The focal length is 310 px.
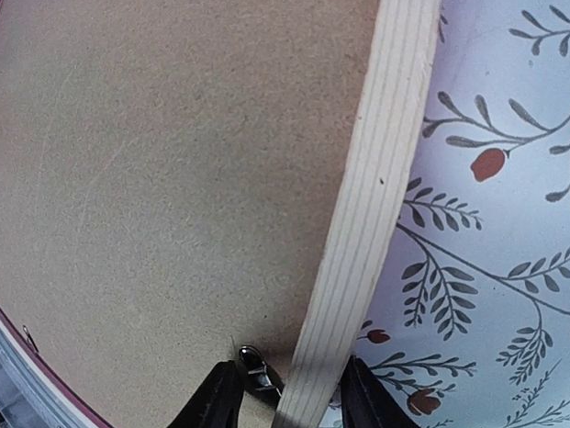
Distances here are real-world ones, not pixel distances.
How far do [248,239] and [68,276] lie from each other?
0.355ft

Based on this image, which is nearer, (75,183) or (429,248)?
(429,248)

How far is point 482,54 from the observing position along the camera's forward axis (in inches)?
2.64

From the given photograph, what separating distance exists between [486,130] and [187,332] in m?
0.119

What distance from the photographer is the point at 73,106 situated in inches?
4.57

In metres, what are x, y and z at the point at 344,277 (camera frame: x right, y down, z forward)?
(0.014, 0.015, 0.074)

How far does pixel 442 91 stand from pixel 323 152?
0.038 meters

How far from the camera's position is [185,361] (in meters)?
0.111

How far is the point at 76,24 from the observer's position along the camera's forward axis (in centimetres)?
11.3

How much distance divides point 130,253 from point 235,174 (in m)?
0.056

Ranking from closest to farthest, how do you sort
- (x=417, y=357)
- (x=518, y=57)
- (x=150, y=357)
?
1. (x=518, y=57)
2. (x=417, y=357)
3. (x=150, y=357)

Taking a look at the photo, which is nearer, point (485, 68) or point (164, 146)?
point (485, 68)

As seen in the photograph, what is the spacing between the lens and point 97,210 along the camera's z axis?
0.381 ft

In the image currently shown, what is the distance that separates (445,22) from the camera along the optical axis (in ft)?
0.226

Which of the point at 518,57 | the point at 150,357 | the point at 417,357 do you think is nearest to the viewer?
the point at 518,57

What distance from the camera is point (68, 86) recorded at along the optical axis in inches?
4.59

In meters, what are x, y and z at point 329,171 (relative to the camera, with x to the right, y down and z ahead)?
(0.012, -0.012, 0.085)

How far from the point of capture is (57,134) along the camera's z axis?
12.2 cm

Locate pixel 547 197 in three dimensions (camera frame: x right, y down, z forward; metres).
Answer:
(0.073, -0.005, 0.066)

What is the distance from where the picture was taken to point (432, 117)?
0.075 metres

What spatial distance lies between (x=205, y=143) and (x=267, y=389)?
0.088 meters

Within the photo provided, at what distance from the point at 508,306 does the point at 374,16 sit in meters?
0.093

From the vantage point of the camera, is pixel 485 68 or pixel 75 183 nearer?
pixel 485 68
